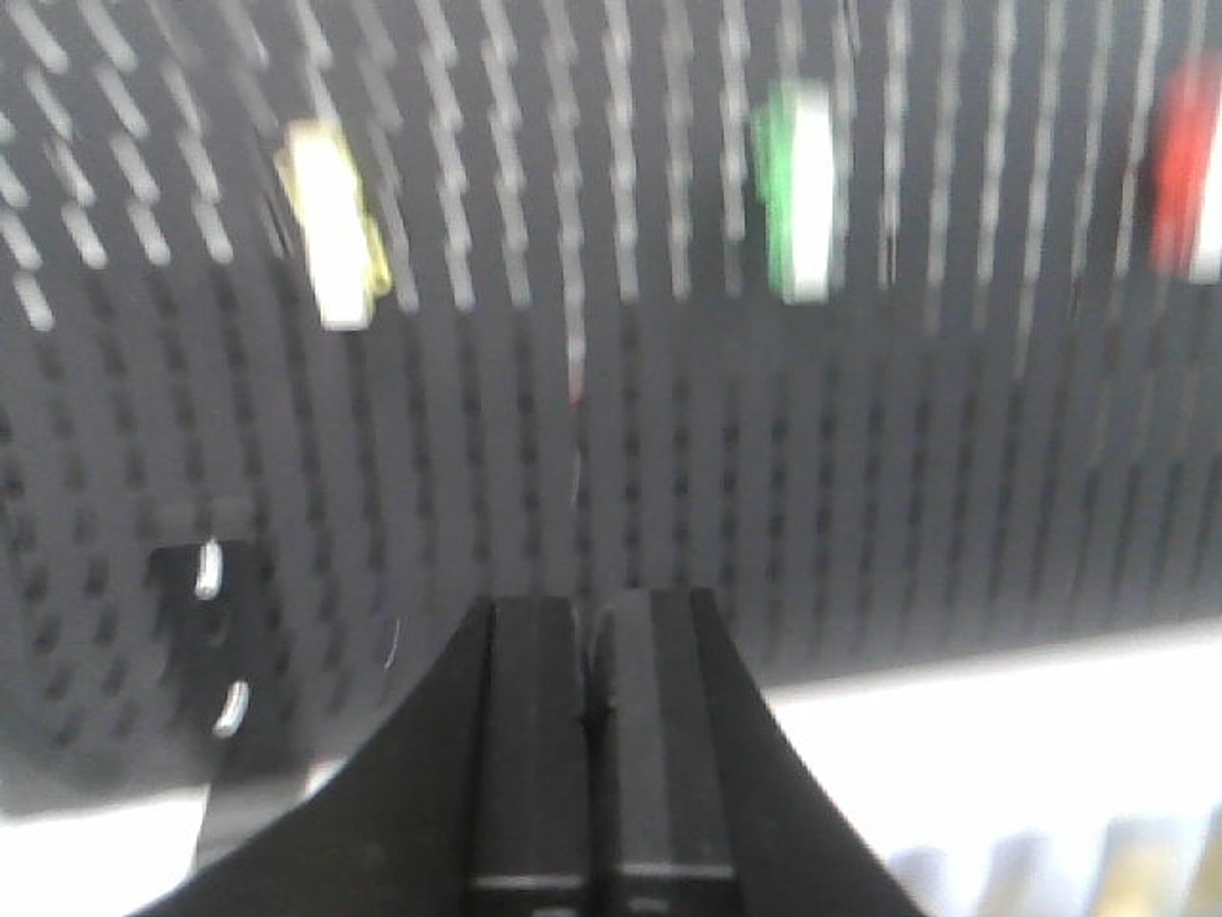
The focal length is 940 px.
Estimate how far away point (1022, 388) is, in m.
0.303
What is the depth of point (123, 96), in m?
0.240
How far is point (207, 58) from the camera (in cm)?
24.1
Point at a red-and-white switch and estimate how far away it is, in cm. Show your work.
Location: (1186, 247)
Edge pixels: (1186, 63), (1186, 277)
Apparent size = 277 − 63 = 214 px
Physical size ≈ 6.5 cm
Depth = focal length × physical size / apparent size = 940 × 6.5 / 214 = 28.6 cm
